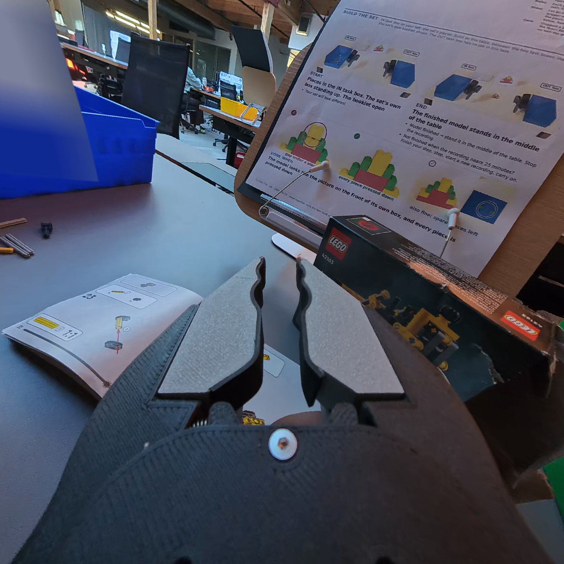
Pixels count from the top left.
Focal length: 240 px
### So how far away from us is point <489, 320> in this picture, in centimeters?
Around 11.9 cm.

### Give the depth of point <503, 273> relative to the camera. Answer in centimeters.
Estimated at 22.7 cm.

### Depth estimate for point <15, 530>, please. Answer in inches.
The depth is 4.1 in.

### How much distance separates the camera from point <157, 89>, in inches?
Its depth is about 50.1 in.

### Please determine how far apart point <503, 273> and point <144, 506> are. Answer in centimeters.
Roughly 30.5 cm.

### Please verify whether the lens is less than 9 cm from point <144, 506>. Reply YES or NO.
YES.

